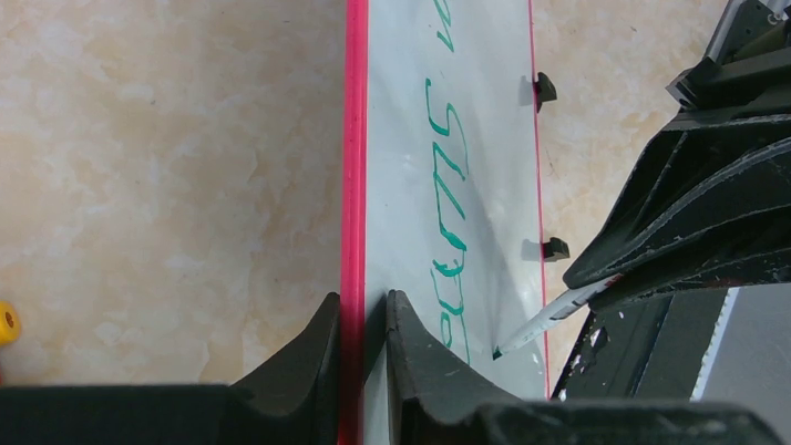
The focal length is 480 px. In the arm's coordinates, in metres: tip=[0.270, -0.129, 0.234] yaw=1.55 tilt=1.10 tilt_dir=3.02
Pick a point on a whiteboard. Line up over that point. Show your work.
Whiteboard: at (355, 142)
Spot straight below the gripper: (366, 303)
Offset right in the picture ≈ -0.008 m
Offset up in the picture ≈ 0.045 m
Picture right, in the arm's axes = (cos(yaw), sin(yaw)) = (cos(1.55), sin(1.55)) = (0.021, 1.000)
Picture up, in the arm's axes = (-sin(yaw), cos(yaw)) = (-1.000, 0.021)
Move = offset right × picture right + offset up × picture up = -0.008 × (0.021, 1.000) + 0.045 × (-1.000, 0.021) = (-0.045, -0.007) m
New position = tip + move = (0.270, -0.129) + (-0.045, -0.007) = (0.225, -0.136) m
Length of the move = √((-0.045)² + (-0.007)²) = 0.046 m
Lined up before the move (within 0.02 m)? 0.046 ≥ 0.02, so no
